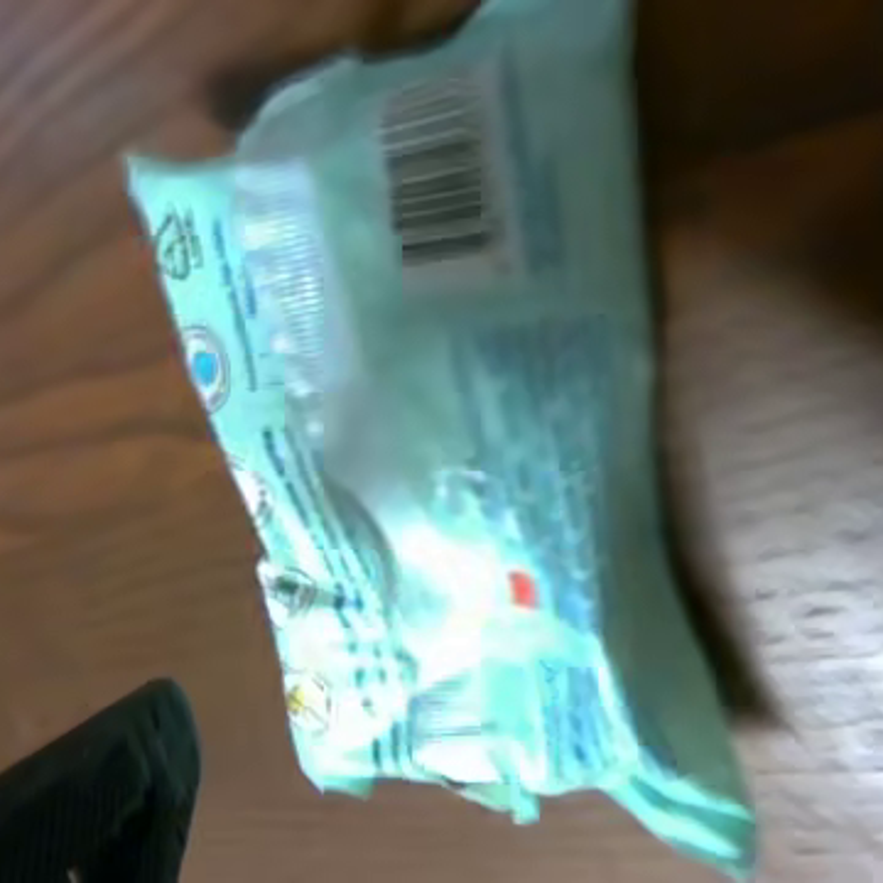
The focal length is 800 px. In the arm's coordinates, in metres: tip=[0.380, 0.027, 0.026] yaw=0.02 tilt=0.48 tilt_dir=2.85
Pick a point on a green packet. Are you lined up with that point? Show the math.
Green packet: pixel (403, 266)
Spot straight below the gripper: (603, 663)
Error right in the image ≈ -0.026 m
Error up in the image ≈ 0.053 m
Image right, in the arm's axes = (cos(yaw), sin(yaw)) = (cos(0.02), sin(0.02)) = (1.000, 0.020)
Image up, in the arm's axes = (-sin(yaw), cos(yaw)) = (-0.020, 1.000)
Move = error right × image right + error up × image up = -0.026 × (1.000, 0.020) + 0.053 × (-0.020, 1.000) = (-0.027, 0.052) m
Goal = tip + move = (0.380, 0.027) + (-0.027, 0.052) = (0.353, 0.079) m
Distance to move = √((-0.027)² + 0.052²) = 0.059 m
Lined up (within 0.02 m)? 0.059 ≥ 0.02, so no
